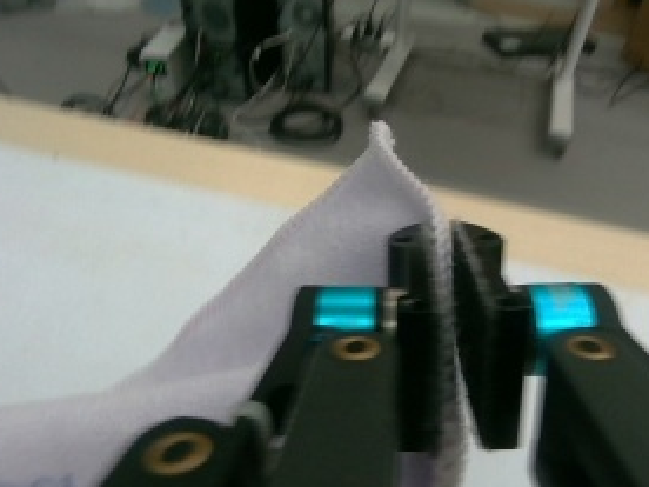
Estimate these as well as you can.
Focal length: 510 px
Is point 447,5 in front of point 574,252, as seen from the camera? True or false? False.
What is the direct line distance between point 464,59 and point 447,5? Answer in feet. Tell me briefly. Estimated: 1.8 ft.
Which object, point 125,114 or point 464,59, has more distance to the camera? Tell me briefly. The farther one is point 464,59.
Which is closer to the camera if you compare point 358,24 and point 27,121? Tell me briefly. Point 27,121 is in front.
